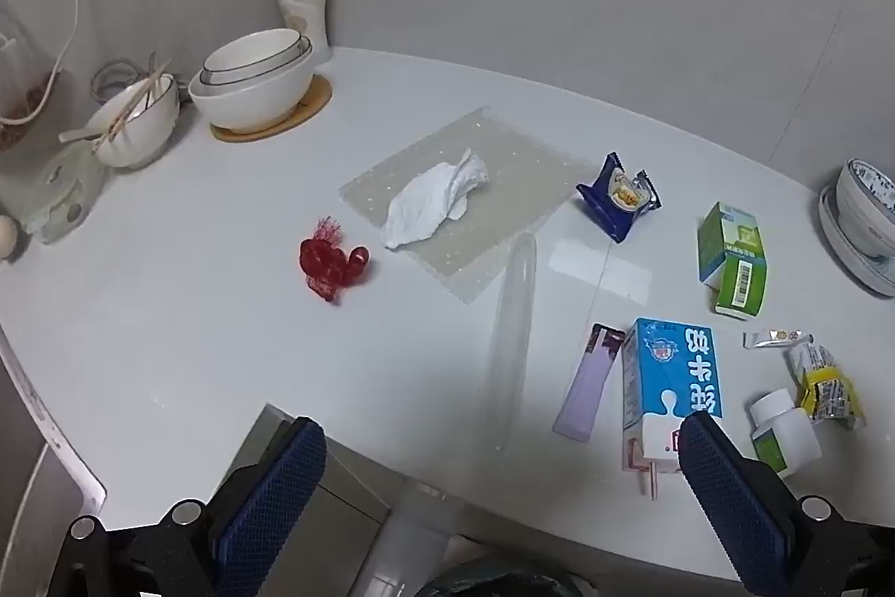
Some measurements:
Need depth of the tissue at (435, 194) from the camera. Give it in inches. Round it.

15

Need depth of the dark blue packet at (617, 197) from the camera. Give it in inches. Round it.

16

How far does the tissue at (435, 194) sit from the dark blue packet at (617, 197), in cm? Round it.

17

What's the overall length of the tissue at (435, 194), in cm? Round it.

11

